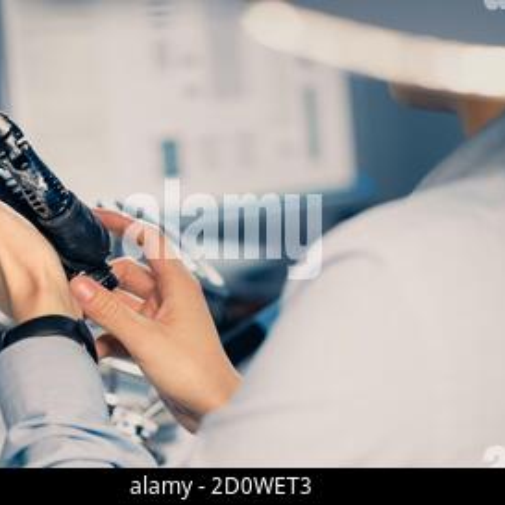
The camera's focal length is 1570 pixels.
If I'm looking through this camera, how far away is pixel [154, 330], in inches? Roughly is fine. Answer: Somewhere near 49 in.
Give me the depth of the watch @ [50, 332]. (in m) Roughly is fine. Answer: Its depth is about 1.15 m.
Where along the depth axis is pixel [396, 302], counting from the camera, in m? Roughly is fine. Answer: It's about 0.98 m away.
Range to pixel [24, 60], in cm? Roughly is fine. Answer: Close to 167 cm.
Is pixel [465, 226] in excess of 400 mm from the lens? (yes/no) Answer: Yes.
